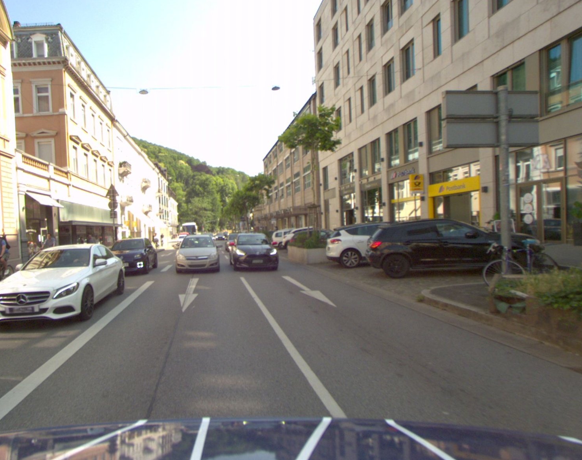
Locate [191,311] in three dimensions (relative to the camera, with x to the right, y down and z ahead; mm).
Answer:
(-2127, 1726, 7302)

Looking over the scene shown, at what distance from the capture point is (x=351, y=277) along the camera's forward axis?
1274cm

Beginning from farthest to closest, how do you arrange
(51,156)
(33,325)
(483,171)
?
(51,156), (483,171), (33,325)

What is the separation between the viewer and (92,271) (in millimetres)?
6865

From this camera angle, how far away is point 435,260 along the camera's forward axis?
11.0 meters

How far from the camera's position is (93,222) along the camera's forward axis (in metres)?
27.8

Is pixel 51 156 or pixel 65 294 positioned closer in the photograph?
pixel 65 294

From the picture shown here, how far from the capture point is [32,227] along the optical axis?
66.6 feet

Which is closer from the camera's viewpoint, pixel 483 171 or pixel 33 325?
pixel 33 325

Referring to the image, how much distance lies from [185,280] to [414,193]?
54.9 ft

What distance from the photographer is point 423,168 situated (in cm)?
2441

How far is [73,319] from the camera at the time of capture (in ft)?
18.2

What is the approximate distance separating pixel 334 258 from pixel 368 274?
1.45m

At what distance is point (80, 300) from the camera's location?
18.9 feet

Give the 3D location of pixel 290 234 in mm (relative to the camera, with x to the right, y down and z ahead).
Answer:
(-292, 336, 25244)

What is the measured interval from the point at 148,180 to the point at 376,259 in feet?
159

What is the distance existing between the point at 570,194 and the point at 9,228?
79.0 feet

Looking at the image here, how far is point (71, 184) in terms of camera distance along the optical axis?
76.8ft

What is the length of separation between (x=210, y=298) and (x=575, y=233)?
44.6ft

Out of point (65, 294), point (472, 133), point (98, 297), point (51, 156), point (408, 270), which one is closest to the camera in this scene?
point (65, 294)

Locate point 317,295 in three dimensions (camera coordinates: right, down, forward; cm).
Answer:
(55, 167, 940)

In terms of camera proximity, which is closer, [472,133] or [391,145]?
[472,133]

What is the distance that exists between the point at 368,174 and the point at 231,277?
73.0ft
